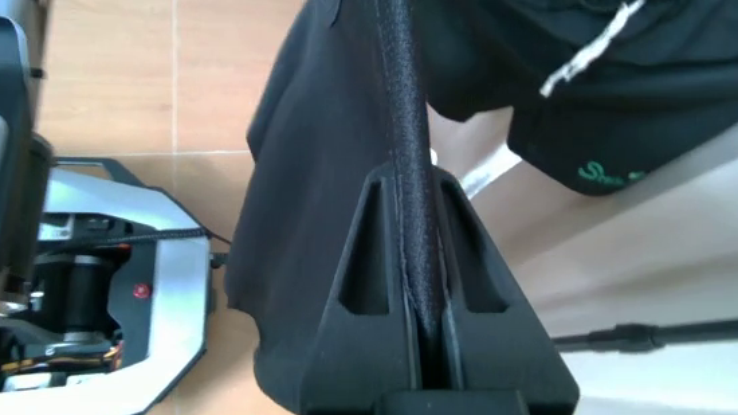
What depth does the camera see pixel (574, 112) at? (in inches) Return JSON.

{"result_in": 25.0}

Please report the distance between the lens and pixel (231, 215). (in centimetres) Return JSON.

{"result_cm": 119.6}

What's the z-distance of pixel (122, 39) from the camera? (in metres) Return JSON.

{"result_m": 1.277}

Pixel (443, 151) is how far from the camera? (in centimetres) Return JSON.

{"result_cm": 132.7}

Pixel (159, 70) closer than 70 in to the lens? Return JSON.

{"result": true}

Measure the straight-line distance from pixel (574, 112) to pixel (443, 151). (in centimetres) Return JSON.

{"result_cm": 69.7}

